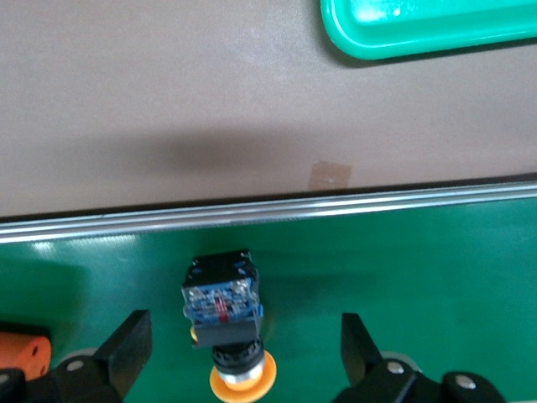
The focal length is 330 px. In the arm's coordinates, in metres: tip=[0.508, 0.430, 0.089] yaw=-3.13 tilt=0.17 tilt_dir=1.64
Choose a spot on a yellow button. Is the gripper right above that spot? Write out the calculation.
Yellow button: pixel (224, 322)
Going straight down, the gripper lands at: (251, 292)
Offset right in the image ≈ -0.016 m
Offset up in the image ≈ -0.020 m
Image right, in the arm's axes = (cos(yaw), sin(yaw)) = (cos(-3.13), sin(-3.13)) = (-1.000, -0.012)
Image up, in the arm's axes = (-sin(yaw), cos(yaw)) = (0.012, -1.000)
Move = offset right × image right + offset up × image up = -0.016 × (-1.000, -0.012) + (-0.020) × (0.012, -1.000) = (0.016, 0.020) m
Goal = tip + move = (0.508, 0.430) + (0.016, 0.020) = (0.524, 0.450) m
Length of the move = √(0.016² + 0.020²) = 0.026 m
Lined up (within 0.02 m)? 0.026 ≥ 0.02, so no
